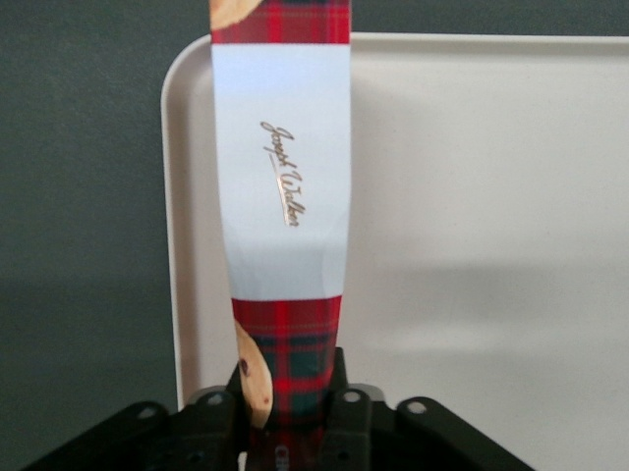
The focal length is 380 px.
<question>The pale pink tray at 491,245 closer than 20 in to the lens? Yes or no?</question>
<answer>Yes</answer>
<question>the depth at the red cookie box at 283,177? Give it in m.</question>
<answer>About 0.107 m</answer>
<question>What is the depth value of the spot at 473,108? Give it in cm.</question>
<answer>About 19.4 cm</answer>
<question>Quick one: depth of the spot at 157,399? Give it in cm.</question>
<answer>About 20.9 cm</answer>
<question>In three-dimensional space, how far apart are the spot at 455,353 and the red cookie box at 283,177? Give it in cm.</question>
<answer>About 15.9 cm</answer>
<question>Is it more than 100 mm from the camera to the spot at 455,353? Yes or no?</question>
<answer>Yes</answer>
